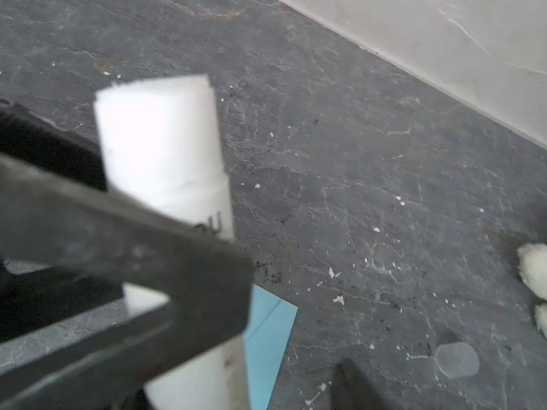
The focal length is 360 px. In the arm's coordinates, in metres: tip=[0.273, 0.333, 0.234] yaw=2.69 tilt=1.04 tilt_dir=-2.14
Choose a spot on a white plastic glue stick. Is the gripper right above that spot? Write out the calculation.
White plastic glue stick: at (160, 148)
Going straight down, the gripper lands at: (239, 373)
Gap right in the image ≈ -0.023 m
Gap up in the image ≈ 0.030 m
Image right, in the arm's axes = (cos(yaw), sin(yaw)) = (cos(2.69), sin(2.69)) = (-0.900, 0.436)
Image up, in the arm's axes = (-sin(yaw), cos(yaw)) = (-0.436, -0.900)
Move = gap right × image right + gap up × image up = -0.023 × (-0.900, 0.436) + 0.030 × (-0.436, -0.900) = (0.008, -0.037) m
New position = tip + move = (0.273, 0.333) + (0.008, -0.037) = (0.281, 0.296) m
Length of the move = √(0.008² + (-0.037)²) = 0.038 m
Lined up (within 0.02 m)? 0.038 ≥ 0.02, so no
